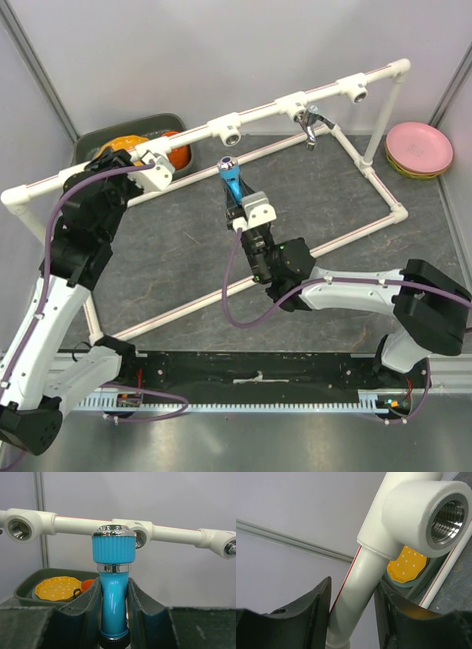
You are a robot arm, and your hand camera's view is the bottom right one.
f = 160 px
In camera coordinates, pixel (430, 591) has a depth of 45.6 cm.
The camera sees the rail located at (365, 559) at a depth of 11.5 cm.
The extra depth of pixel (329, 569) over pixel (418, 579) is 19.3 cm.
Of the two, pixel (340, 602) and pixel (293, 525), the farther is pixel (293, 525).
